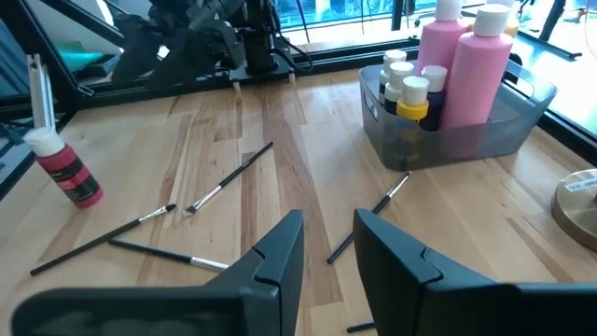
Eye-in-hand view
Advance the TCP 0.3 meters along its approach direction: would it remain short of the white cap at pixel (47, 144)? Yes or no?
no

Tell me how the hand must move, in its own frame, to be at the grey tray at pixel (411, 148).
right: 0.110 meters; down: 0.044 meters; forward: 0.232 meters

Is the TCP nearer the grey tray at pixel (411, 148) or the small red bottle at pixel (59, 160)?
the grey tray

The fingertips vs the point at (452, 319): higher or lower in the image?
higher

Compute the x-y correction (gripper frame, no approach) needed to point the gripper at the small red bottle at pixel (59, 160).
left: 0.277 meters; down: 0.050 meters

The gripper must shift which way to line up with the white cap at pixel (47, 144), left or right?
left

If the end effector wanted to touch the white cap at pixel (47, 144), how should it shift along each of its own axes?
left: 0.280 meters; down: 0.031 meters; forward: 0.205 meters

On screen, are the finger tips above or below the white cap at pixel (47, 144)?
below

